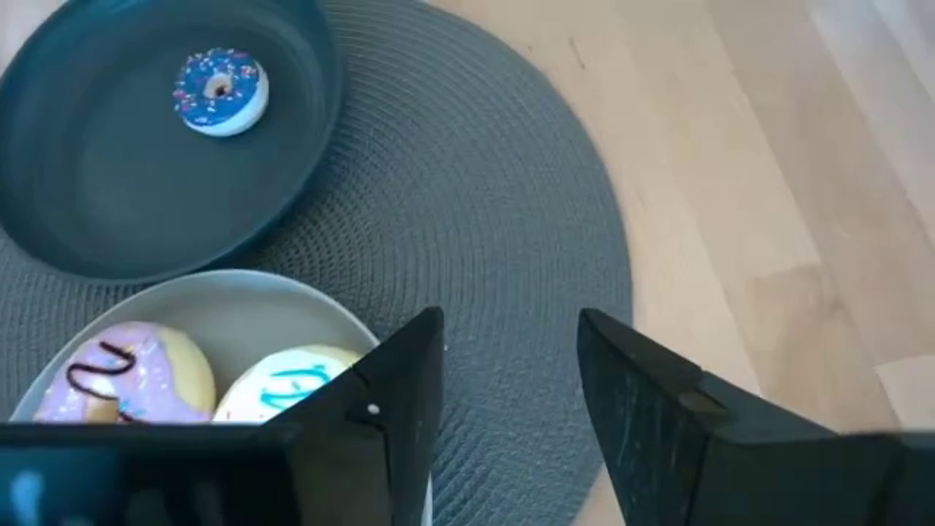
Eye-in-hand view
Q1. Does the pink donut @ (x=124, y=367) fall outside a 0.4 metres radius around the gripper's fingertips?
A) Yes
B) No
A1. B

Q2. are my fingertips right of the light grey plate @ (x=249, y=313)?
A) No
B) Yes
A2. B

